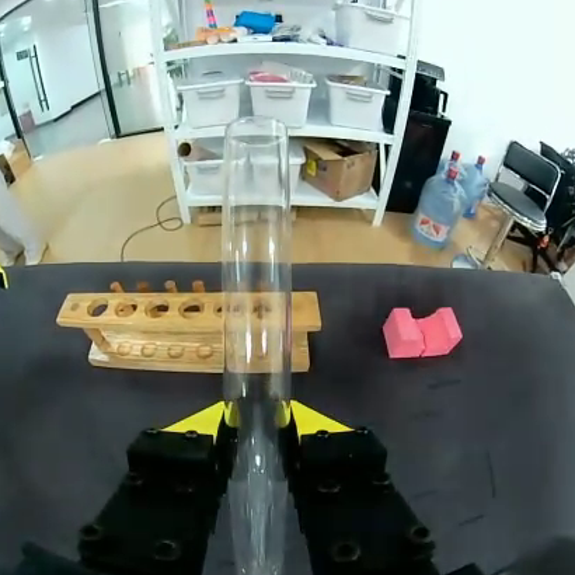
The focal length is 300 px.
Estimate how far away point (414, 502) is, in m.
0.20
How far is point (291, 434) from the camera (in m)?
0.09
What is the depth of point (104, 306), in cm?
25.1
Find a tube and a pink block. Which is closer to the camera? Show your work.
Tube: pixel (258, 188), depth: about 9.9 cm
Pink block: pixel (404, 341), depth: about 27.6 cm
Depths: 9.9 < 27.6
Closer: tube
